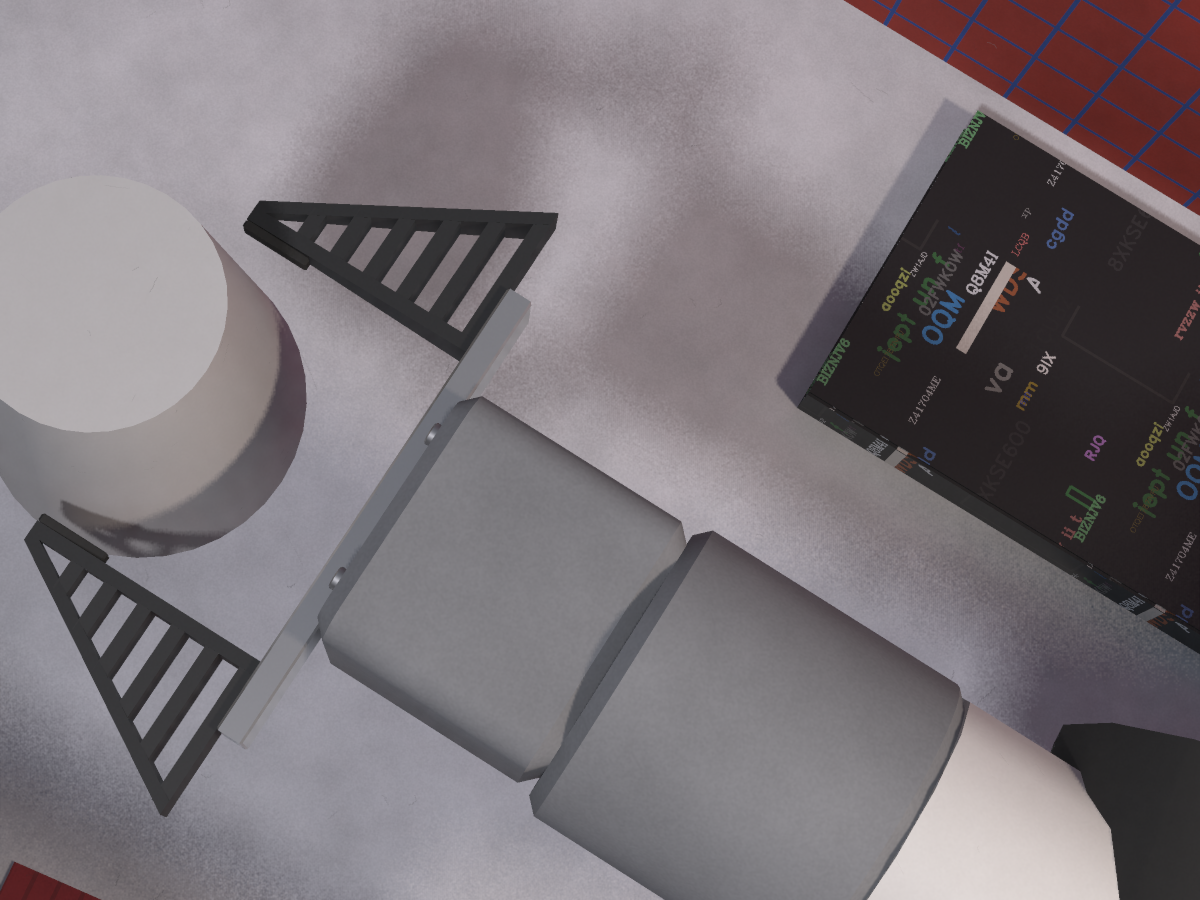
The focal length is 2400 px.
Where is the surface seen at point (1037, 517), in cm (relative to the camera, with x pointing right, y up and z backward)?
(14.7, -2.3, -80.7)

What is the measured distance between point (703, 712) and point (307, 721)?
351 millimetres

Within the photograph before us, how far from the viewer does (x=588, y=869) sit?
2.564 ft

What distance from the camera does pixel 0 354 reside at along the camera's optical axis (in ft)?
1.470

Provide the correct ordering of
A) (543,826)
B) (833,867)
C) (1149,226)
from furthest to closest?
(1149,226) > (543,826) > (833,867)

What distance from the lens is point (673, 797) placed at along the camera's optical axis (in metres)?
0.454

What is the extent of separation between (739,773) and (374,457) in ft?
1.221

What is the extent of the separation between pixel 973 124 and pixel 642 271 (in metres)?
0.127

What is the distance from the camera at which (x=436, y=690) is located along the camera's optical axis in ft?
1.501

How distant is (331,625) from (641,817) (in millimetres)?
70

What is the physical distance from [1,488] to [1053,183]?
0.373m

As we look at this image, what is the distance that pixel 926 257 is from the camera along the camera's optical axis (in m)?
0.824

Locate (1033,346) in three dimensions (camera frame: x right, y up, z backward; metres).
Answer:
(0.148, 0.035, -0.821)

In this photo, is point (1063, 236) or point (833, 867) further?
point (1063, 236)

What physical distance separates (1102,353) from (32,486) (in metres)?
0.438

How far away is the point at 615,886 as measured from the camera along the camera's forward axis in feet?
2.563

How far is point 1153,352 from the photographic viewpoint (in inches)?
32.49

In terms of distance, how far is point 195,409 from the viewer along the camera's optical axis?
45.8 centimetres

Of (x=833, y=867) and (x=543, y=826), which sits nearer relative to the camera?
(x=833, y=867)

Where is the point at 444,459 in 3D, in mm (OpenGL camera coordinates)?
(-30, -2, -465)

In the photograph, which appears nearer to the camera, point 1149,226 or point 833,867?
point 833,867

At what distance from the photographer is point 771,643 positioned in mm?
459

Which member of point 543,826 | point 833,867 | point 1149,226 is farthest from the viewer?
point 1149,226
